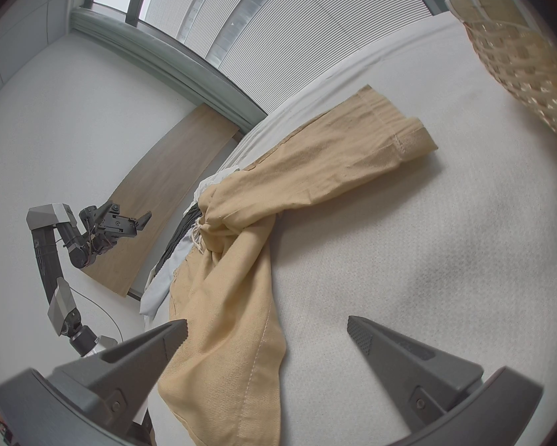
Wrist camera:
### distance from camera to the surface at 291,102? Spell it out.
Seventy-seven centimetres

### how about the surface at 118,195, is it farther than 50 centimetres from the camera
Return a boolean.
True

### Please determine how far apart the surface at 118,195 and the surface at 291,102 are. Spell it out.
One hundred nine centimetres

### what depth is the surface at 330,330 at
Spell it out.
Eight centimetres

### What's the z-distance of the surface at 270,189 from the camera? Spell it out.
Eighteen centimetres

